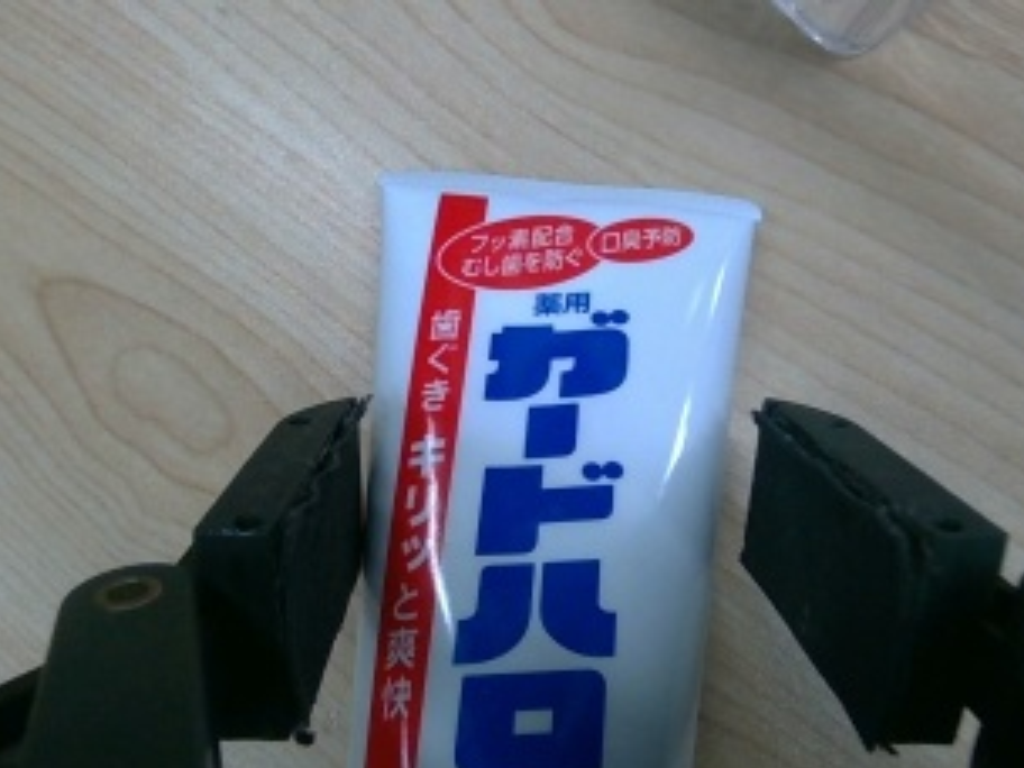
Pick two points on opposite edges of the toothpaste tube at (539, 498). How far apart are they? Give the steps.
Real size ≈ 4.2 cm
Endpoints: (373, 489), (716, 509)
Size in pixels = √((716 − 373)² + (509 − 489)²) = 344 px
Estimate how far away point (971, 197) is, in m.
0.123
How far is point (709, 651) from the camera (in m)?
0.114
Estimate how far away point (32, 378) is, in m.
0.126
